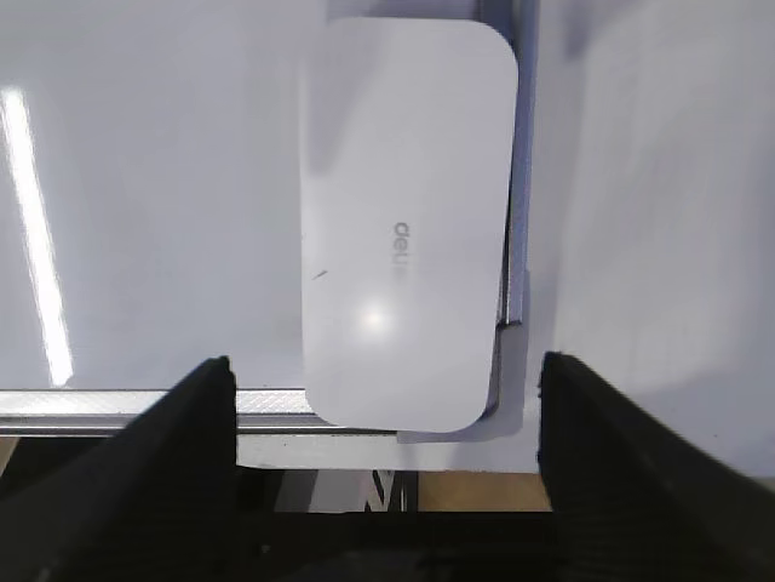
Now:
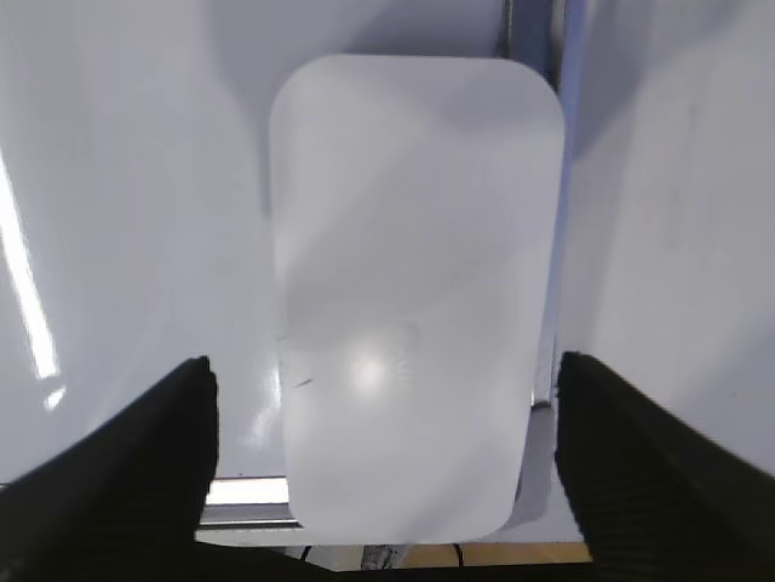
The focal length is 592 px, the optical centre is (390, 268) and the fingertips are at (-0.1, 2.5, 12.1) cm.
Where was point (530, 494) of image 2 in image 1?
[506, 409]
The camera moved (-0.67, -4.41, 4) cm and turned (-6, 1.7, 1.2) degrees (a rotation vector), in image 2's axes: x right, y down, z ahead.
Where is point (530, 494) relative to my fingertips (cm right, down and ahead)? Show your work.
Same point in image 1: (506, 409)
Lens distortion: small
Without the rotation = (506, 409) rotated by (6, -1.7, -1.2) degrees = (488, 342)
Shift in y = 342 - 494 = -152 px
Pixels from centre = 342 - 268 = 74 px
Depth = (focal length × move down - pixels from centre × move ahead) / shift = (592 × (-4.41) - 74 × 4) / (-152) = (-2610.72 - 296) / (-152) = -2906.72 / (-152) = 19.1 cm
Right of the camera = (x - centre x) × depth / focal length = (530 - 390) × 19.1 / 592 = 4.5 cm
Down from the camera = (y - centre y) × depth / focal length = (494 - 268) × 19.1 / 592 = 7.3 cm
From the fingertips = (right, down, depth) - fingertips = (4.5, 7.3, 19.1) - (-0.1, 2.5, 12.1) = (4.6, 4.8, 7.0) cm
Between the fingers? no
